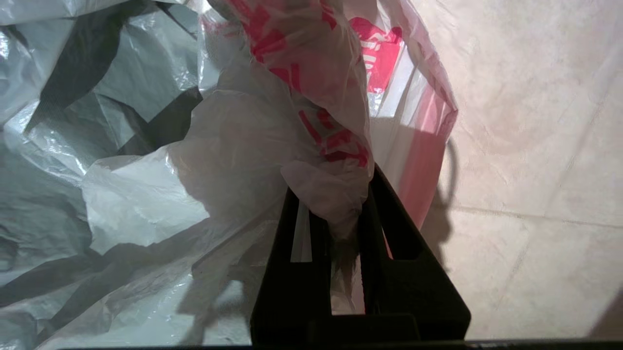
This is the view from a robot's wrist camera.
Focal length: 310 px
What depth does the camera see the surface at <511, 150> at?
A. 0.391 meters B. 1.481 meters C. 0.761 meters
A
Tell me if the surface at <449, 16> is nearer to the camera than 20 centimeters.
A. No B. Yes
A
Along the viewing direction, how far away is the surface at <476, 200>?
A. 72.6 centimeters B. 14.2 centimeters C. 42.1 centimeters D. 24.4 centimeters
C
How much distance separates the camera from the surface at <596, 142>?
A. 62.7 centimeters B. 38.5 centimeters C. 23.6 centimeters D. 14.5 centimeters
B
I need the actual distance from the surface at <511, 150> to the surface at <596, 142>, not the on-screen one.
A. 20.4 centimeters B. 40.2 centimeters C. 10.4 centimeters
C
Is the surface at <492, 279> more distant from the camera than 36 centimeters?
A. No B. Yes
B
